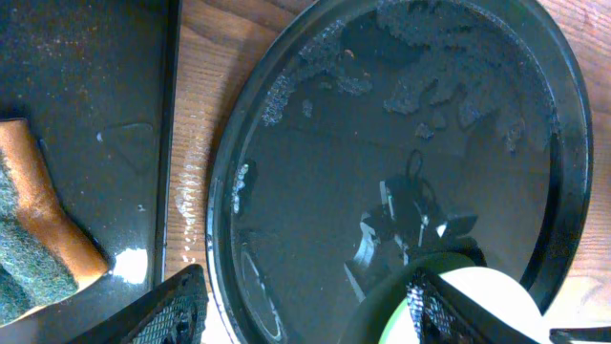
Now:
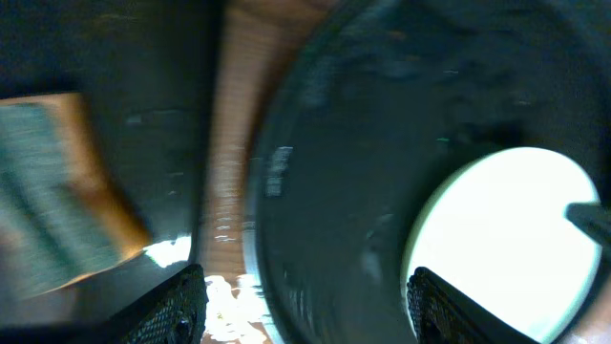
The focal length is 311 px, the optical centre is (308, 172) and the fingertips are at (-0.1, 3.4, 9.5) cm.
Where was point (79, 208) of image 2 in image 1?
[27, 240]
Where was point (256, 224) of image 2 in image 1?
[218, 242]
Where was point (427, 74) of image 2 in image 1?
[381, 89]
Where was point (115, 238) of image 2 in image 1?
[70, 267]
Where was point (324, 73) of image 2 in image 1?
[278, 91]
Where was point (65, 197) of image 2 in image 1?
[11, 229]
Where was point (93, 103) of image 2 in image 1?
[37, 131]
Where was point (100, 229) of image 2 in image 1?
[53, 260]
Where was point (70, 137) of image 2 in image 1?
[13, 166]
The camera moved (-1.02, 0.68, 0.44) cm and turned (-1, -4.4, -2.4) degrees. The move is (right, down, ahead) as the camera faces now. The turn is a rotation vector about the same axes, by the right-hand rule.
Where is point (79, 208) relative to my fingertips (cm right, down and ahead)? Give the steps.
Same point in image 1: (27, 240)
Lens distortion: small
Corrected for the turn = (27, 240) rotated by (1, 4.4, 2.4) degrees = (66, 220)
Parallax in x = 66 − 79 = -13 px
Pixels from centre = 66 − 308 = -242 px
Depth = (focal length × move right − pixels from centre × move ahead) ÷ parallax = (311 × (-1.02) − (-242) × 0.44) ÷ (-13) = (-317.22 − (-106.48)) ÷ (-13) = -210.74 ÷ (-13) = 16.2 cm
Right of the camera ≈ -12.1 cm
Down from the camera ≈ 1.9 cm
From the fingertips = (right, down, depth) − fingertips = (-12.1, 1.9, 16.2) − (-0.1, 3.4, 9.5) = (-12.0, -1.5, 6.7) cm
Would the fingertips close on that exact spot? no
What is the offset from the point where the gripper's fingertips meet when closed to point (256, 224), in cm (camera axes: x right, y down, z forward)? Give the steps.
Same point in image 1: (218, 242)
Lens distortion: small
Corrected for the turn = (218, 242) rotated by (1, 4.4, 2.4) degrees = (241, 232)
Parallax in x = 241 − 256 = -15 px
Pixels from centre = 241 − 308 = -67 px
Depth = (focal length × move right − pixels from centre × move ahead) ÷ parallax = (311 × (-1.02) − (-67) × 0.44) ÷ (-15) = (-317.22 − (-29.48)) ÷ (-15) = -287.74 ÷ (-15) = 19.2 cm
Right of the camera = (x − centre x) × depth ÷ focal length = (256 − 308) × 19.2 ÷ 311 = -3.2 cm
Down from the camera = (y − centre y) × depth ÷ focal length = (224 − 172) × 19.2 ÷ 311 = 3.2 cm
From the fingertips = (right, down, depth) − fingertips = (-3.2, 3.2, 19.2) − (-0.1, 3.4, 9.5) = (-3.1, -0.2, 9.7) cm
Would the fingertips close on that exact spot? no
